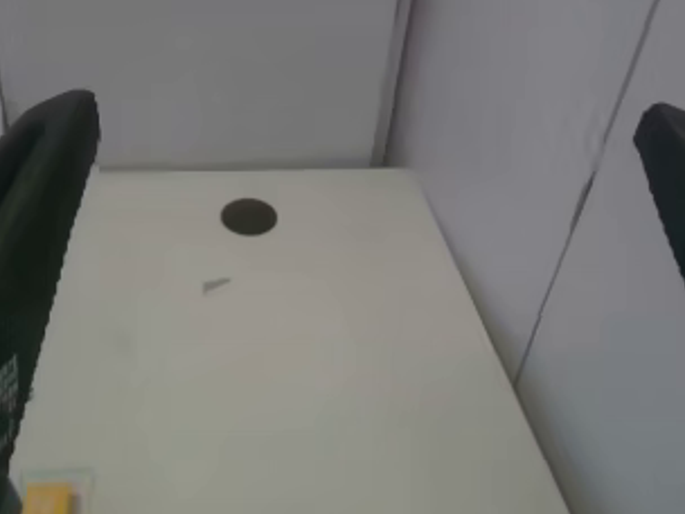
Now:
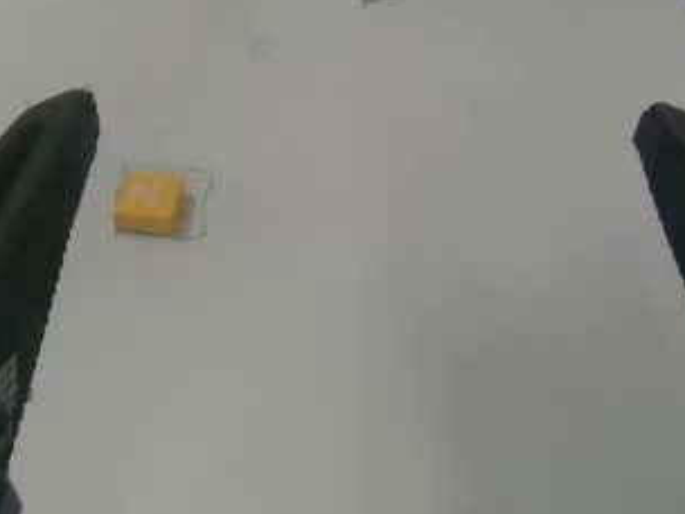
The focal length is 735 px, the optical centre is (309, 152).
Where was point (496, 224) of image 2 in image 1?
[314, 479]
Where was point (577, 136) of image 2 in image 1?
[371, 389]
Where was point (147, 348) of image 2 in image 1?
out of view
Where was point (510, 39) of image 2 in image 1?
[319, 307]
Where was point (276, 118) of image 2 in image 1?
[141, 411]
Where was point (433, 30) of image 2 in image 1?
[260, 308]
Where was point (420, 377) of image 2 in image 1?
out of view
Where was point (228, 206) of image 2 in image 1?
[108, 499]
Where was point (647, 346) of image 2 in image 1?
out of view
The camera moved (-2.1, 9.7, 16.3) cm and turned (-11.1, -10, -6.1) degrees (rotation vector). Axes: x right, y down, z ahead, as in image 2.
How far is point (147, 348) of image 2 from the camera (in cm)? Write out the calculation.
Same point in image 1: out of view, so can't triangulate
Estimated depth ≈ 33.4 cm
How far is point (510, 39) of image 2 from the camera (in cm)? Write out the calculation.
Same point in image 1: (319, 307)
Lens distortion: small
Without the rotation = (319, 307) rotated by (11.1, 10, 6.1) degrees = (438, 171)
Parallax in y = 171 - 39 = 132 px
Pixels from centre = 171 - 152 = 19 px
Depth = (focal length × move down - pixels from centre × move ahead) / parallax = (735 × 9.7 - 19 × 16.3) / 132 = (7129.5 - 309.7) / 132 = 6819.8 / 132 = 51.7 cm
